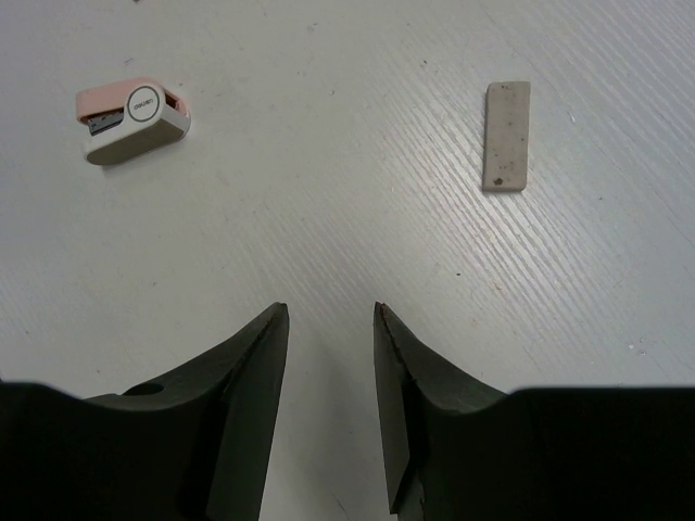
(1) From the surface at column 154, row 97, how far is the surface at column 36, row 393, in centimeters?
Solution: ~24.4 cm
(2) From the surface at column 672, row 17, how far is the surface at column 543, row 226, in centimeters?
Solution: ~11.9 cm
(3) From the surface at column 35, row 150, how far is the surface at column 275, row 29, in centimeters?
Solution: ~18.4 cm
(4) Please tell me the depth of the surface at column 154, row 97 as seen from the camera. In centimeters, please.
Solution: ~23.8 cm
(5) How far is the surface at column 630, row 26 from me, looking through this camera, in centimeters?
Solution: ~21.2 cm
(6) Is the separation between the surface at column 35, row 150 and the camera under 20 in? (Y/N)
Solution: Y
